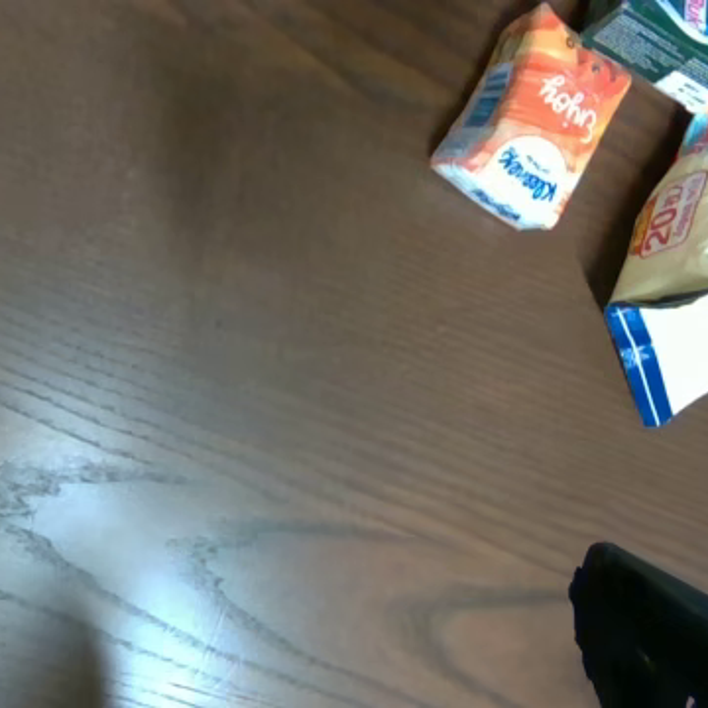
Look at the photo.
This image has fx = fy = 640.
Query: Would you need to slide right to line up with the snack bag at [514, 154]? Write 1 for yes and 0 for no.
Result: 1
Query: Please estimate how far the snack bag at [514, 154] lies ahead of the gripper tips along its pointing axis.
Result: Around 0.186 m forward.
